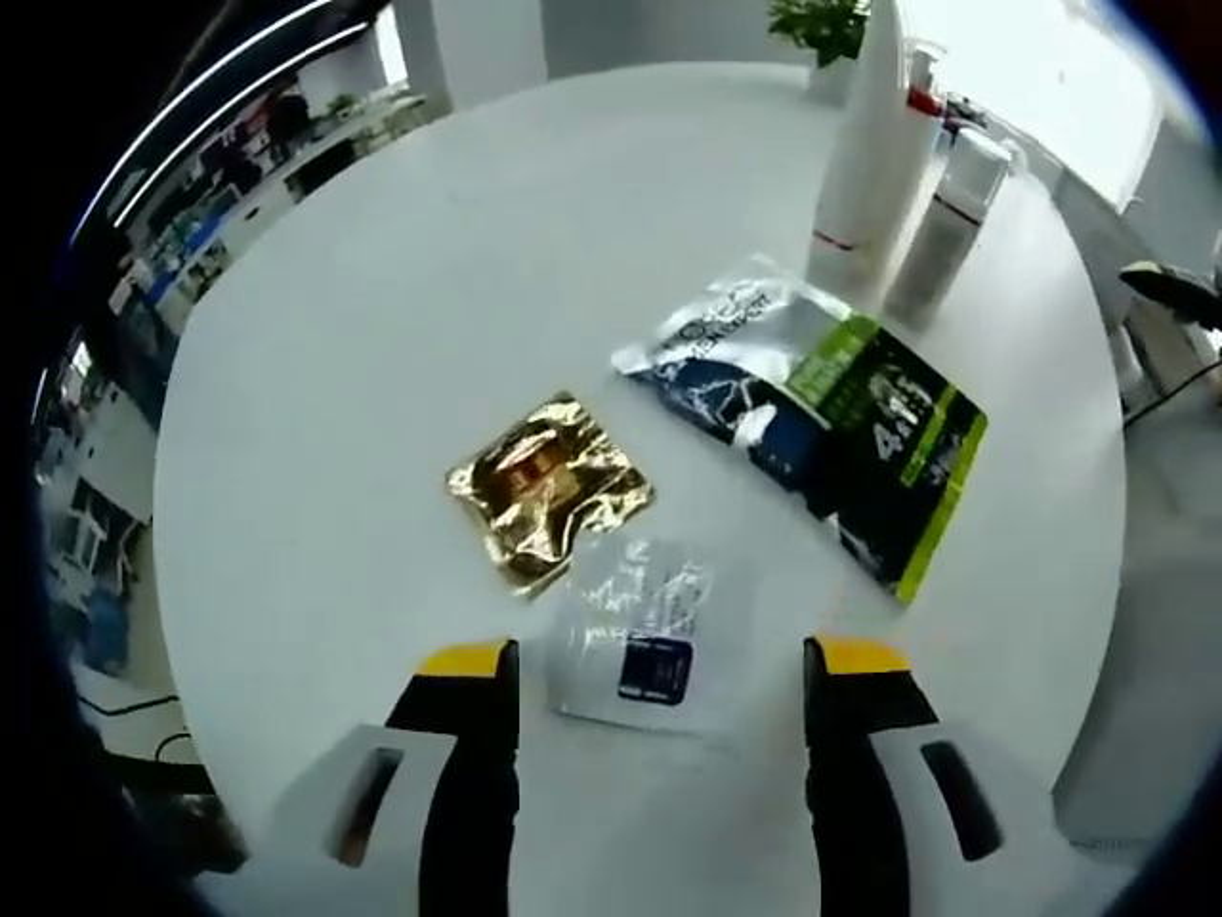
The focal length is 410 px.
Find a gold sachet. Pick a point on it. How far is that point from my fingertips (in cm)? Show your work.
Where the fingertips would meet: pixel (641, 625), depth ≈ 12.4 cm
Gold sachet: pixel (548, 491), depth ≈ 14.9 cm
Forward = object depth - fingertip depth = 14.9 - 12.4 = 2.5 cm
Right of the fingertips ≈ -3.5 cm
Down from the fingertips ≈ -4.2 cm
Total distance = √(forward² + right² + down²) = √(2.5² + (-3.5)² + (-4.2)²) = 6.0 cm
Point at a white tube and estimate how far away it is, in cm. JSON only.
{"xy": [863, 157], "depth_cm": 12.0}
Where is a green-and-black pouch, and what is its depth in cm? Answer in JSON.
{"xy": [812, 415], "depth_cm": 15.7}
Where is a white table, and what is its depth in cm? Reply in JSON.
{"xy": [344, 327], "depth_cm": 20.2}
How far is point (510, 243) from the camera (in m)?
0.225
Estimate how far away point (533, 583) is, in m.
0.134
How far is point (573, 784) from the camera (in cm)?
10.4
